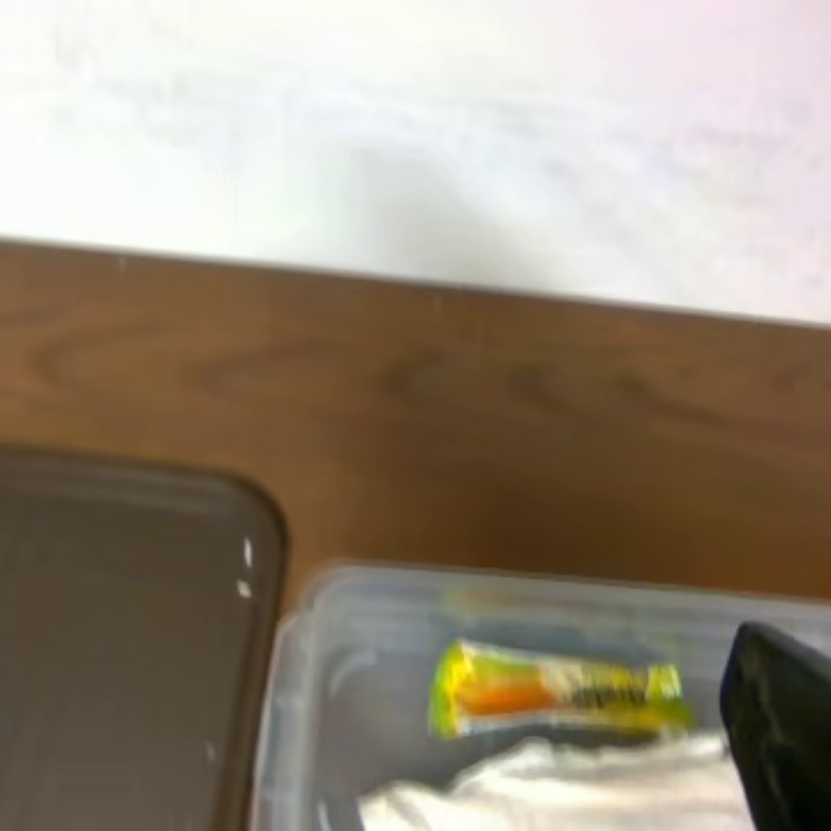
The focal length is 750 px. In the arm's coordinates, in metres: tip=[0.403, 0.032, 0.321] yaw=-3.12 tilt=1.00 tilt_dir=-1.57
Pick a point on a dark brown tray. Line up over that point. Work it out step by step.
Dark brown tray: at (107, 557)
Spot straight below the gripper: below the picture
Gap right in the picture ≈ -0.130 m
Gap up in the picture ≈ 0.143 m
Picture right, in the arm's axes = (cos(yaw), sin(yaw)) = (cos(-3.12), sin(-3.12)) = (-1.000, -0.022)
Picture up, in the arm's axes = (-sin(yaw), cos(yaw)) = (0.022, -1.000)
Move = gap right · picture right + gap up · picture up = -0.130 · (-1.000, -0.022) + 0.143 · (0.022, -1.000) = (0.133, -0.140) m
Goal = tip + move = (0.403, 0.032) + (0.133, -0.140) = (0.536, -0.108) m
Length of the move = √(0.133² + (-0.140)²) = 0.193 m
Lined up before moving (within 0.02 m)? 0.193 ≥ 0.02, so no
